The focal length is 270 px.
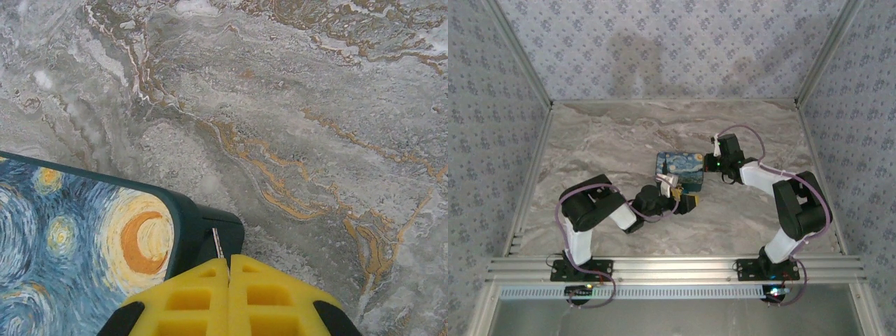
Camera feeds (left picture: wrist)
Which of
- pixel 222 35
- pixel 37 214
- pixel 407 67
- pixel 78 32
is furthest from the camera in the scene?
pixel 78 32

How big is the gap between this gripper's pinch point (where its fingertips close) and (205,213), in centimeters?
2.2

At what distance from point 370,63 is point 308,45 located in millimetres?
38

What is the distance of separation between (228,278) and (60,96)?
235mm

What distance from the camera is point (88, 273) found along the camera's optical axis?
91mm

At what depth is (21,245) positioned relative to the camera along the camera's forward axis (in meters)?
0.104

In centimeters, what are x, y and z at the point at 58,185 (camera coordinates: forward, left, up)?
(10.4, 6.4, -0.6)

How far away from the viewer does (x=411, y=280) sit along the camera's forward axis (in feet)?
0.401

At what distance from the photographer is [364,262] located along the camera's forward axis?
13.0 cm

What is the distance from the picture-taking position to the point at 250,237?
15.2cm

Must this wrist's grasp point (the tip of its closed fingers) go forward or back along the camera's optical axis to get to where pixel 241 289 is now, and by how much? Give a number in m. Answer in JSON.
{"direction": "back", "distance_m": 0.024}

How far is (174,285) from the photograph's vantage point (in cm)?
7.3

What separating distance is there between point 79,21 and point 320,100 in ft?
0.768

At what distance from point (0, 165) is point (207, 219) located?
0.315 feet

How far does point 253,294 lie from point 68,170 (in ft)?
0.266

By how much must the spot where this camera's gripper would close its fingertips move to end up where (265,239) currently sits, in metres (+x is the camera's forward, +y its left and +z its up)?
(0.055, -0.021, -0.003)

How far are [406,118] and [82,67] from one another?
244 mm

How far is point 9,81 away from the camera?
0.882 feet

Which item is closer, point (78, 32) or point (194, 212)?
point (194, 212)

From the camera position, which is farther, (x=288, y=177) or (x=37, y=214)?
(x=288, y=177)

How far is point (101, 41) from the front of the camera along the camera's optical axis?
0.234 m

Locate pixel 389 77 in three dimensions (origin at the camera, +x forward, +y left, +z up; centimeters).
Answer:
(14.5, -8.8, 4.9)

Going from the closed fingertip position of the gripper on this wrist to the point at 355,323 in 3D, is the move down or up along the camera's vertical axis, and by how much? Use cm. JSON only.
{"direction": "down", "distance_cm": 3.7}

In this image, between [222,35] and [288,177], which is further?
[222,35]

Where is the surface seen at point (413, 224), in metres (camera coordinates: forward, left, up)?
(0.127, -0.089, -0.026)

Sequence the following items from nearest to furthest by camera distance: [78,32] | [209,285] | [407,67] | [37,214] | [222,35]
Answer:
[209,285] < [37,214] < [407,67] < [222,35] < [78,32]

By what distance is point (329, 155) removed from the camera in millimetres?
147
